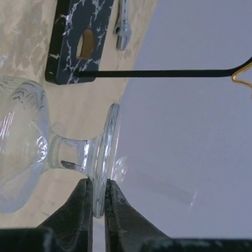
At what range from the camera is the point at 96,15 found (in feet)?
1.547

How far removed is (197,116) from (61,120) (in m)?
0.364

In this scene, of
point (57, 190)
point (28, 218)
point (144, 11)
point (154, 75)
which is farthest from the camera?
point (144, 11)

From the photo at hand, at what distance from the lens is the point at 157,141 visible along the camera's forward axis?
75.2 cm

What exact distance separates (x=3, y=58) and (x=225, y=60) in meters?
0.566

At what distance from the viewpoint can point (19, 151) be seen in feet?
0.406

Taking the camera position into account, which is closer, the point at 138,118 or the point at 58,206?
the point at 58,206

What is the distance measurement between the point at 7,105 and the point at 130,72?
340mm

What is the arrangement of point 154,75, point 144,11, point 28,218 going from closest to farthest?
point 154,75
point 28,218
point 144,11

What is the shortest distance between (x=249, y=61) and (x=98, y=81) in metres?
0.299

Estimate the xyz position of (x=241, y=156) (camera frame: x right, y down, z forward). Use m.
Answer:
(0.260, 0.070, 0.703)

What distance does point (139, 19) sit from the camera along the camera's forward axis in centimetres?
72.1

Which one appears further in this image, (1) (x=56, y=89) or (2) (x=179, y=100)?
(2) (x=179, y=100)

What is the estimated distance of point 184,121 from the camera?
746mm

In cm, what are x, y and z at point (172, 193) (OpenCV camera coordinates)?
(10.9, 16.0, 72.1)

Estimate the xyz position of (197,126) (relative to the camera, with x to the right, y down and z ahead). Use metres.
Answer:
(0.168, 0.000, 0.737)

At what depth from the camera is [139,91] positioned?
0.785 metres

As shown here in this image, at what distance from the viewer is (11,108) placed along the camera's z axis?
0.399 ft

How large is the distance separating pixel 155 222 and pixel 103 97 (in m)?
0.319

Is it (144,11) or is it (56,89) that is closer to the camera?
(56,89)

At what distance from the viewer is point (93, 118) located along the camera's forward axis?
2.116 feet

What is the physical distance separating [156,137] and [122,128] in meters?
0.088

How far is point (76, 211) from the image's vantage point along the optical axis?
94 mm
